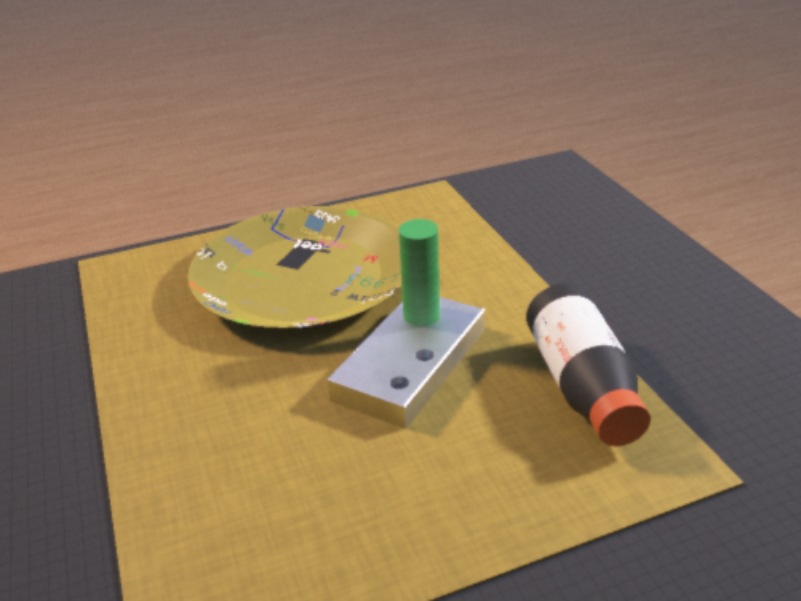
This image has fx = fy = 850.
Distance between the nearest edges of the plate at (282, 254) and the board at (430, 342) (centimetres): 1 centimetre
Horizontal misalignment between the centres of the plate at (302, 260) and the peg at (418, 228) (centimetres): 11 centimetres
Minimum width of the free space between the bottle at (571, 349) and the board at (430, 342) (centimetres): 3 centimetres
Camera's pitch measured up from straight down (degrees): 55 degrees
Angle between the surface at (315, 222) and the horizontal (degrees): 29 degrees
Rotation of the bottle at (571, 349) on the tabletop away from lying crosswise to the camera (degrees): 80 degrees
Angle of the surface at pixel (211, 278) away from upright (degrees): 61 degrees
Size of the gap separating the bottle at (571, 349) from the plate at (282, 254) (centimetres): 9 centimetres
